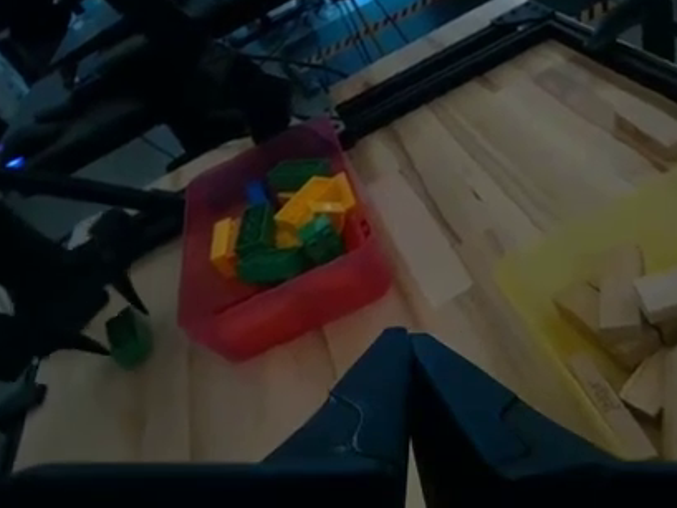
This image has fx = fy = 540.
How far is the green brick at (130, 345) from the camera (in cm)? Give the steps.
True span ~ 5.9 cm
Edges: (124, 309), (135, 366)
Apparent span = sqrt((135 - 124)**2 + (366 - 309)**2) = 58 px
Distance = focal length * true span / apparent span = 540 * 5.9 / 58 = 54.9 cm
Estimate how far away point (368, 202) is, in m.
0.578
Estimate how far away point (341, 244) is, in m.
0.491
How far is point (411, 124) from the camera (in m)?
0.649
